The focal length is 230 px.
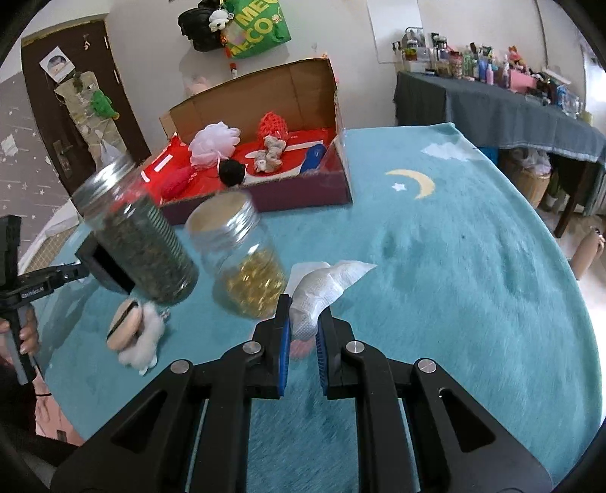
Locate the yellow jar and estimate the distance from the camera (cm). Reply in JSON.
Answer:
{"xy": [242, 261], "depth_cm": 12.4}

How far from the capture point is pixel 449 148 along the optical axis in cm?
27.5

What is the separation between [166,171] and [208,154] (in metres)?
0.106

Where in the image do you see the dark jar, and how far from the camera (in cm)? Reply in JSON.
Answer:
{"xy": [140, 242], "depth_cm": 14.2}

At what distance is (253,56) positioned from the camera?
39.63 inches

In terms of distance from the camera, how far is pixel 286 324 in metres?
0.090

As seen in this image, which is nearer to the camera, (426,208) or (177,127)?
(426,208)

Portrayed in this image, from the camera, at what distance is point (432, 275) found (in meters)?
0.146

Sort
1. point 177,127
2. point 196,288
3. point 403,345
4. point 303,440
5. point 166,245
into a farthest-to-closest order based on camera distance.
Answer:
1. point 177,127
2. point 196,288
3. point 166,245
4. point 403,345
5. point 303,440

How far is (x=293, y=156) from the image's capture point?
0.338 meters

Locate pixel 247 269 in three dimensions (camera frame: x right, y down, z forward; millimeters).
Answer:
(-30, 15, 128)

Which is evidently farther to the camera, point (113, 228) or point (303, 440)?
point (113, 228)

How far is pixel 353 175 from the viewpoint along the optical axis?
26.7 centimetres

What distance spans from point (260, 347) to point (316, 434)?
0.071m

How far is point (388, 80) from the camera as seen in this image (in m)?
1.010

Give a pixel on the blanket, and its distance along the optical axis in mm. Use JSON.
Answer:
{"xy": [474, 265], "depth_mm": 140}

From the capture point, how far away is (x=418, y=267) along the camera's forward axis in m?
0.154

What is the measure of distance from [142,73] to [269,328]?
6.324 ft

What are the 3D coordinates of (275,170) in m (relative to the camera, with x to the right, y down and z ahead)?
(-0.035, -0.097, 0.309)

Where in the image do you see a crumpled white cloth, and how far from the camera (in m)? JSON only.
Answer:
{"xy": [322, 284], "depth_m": 0.118}

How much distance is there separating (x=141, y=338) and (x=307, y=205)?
193 mm
